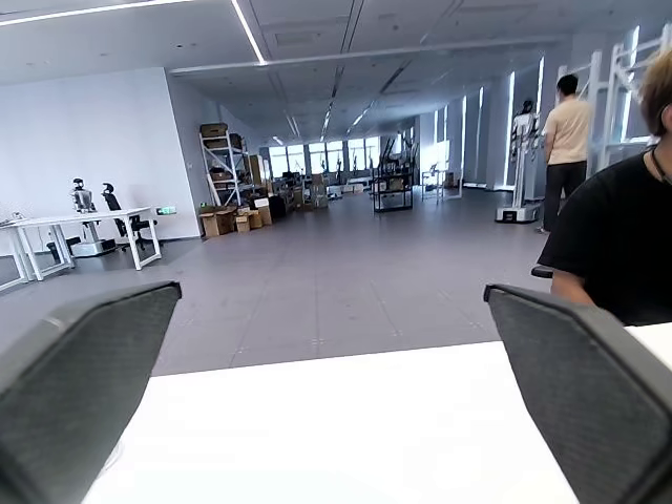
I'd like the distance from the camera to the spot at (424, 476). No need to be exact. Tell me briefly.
The spot at (424, 476) is at a depth of 11 inches.
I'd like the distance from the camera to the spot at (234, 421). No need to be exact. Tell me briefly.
The spot at (234, 421) is at a depth of 14 inches.
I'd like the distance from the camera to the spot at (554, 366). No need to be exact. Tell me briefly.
The spot at (554, 366) is at a depth of 3 inches.
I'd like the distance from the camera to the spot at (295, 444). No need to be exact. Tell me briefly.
The spot at (295, 444) is at a depth of 13 inches.
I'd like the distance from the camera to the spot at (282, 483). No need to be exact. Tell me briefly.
The spot at (282, 483) is at a depth of 11 inches.
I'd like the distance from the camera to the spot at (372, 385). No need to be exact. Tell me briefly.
The spot at (372, 385) is at a depth of 15 inches.
